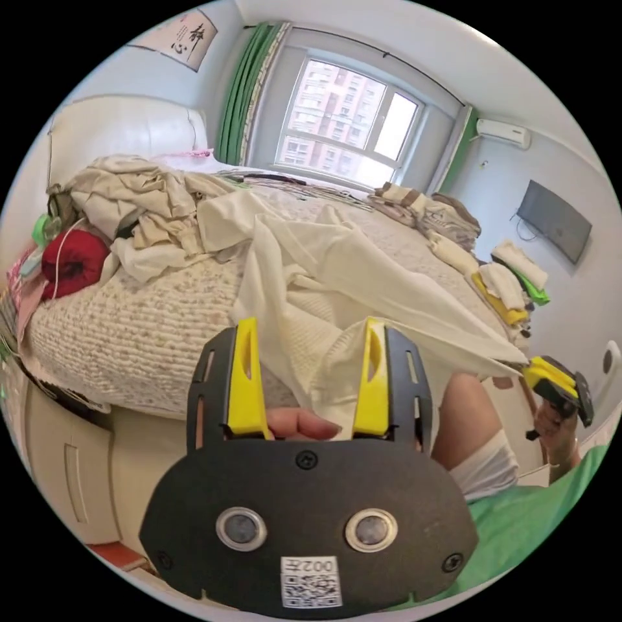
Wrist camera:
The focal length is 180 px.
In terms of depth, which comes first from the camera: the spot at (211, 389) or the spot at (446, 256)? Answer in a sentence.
The spot at (211, 389) is the nearer one.
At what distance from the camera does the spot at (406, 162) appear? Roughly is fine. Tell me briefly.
Roughly 86 inches from the viewpoint.
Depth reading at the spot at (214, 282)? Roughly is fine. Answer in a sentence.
It's roughly 11 inches from the lens.
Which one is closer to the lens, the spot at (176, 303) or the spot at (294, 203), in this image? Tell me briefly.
The spot at (176, 303), it seems.
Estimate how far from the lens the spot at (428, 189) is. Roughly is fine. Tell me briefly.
Around 92 inches.
